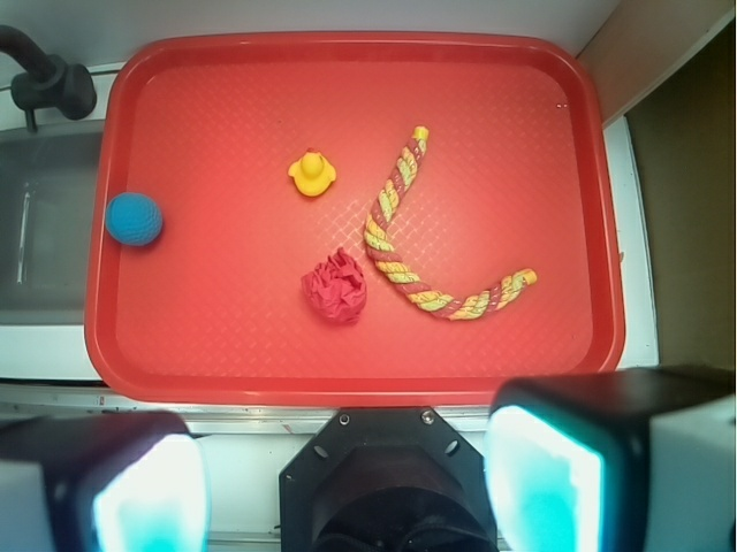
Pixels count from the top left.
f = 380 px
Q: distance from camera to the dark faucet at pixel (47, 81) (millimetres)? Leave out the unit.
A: 282
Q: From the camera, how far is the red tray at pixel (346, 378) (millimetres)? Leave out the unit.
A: 280
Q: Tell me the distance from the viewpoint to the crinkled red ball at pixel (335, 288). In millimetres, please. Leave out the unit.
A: 258
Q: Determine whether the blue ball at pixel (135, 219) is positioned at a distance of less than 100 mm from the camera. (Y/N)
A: N.
